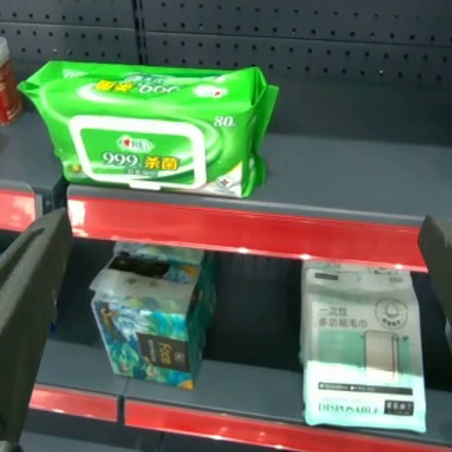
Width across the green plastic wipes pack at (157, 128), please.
About 4.0 in
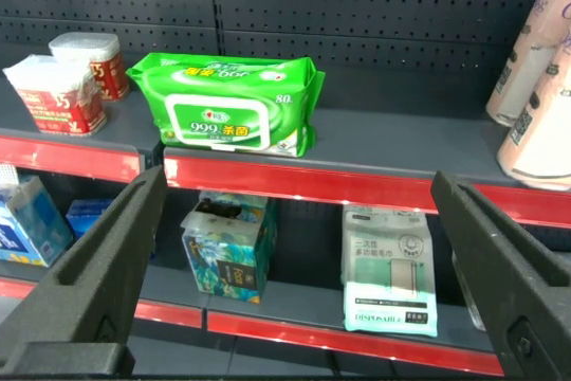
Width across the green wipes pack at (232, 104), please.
About 4.0 in
